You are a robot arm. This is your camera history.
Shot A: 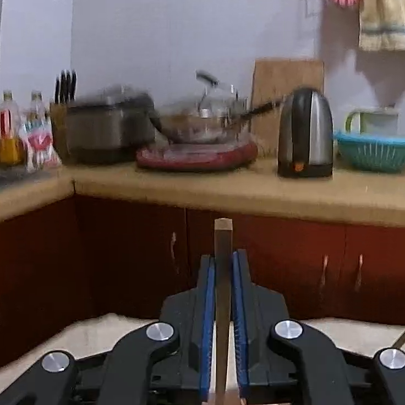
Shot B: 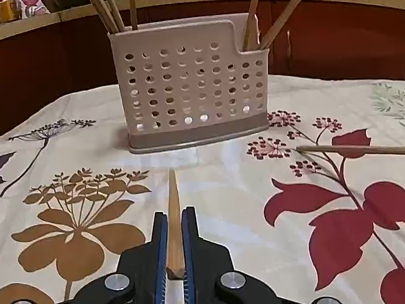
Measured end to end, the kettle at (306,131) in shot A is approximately 226 mm.
